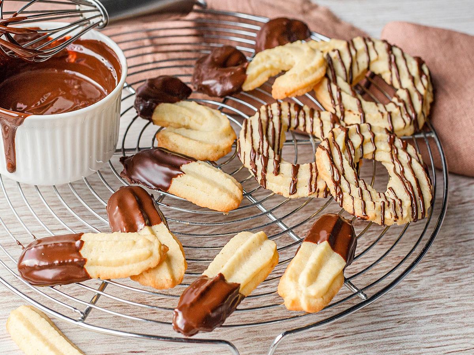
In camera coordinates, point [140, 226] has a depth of 0.31 meters.
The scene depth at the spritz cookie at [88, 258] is 0.29 meters.
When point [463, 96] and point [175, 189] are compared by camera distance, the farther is point [463, 96].
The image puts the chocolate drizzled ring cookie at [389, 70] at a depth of 0.40 meters.
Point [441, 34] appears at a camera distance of 0.43 meters.
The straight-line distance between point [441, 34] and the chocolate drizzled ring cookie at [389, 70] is 0.05 meters.
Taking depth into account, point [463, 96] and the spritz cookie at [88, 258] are 0.22 meters apart.
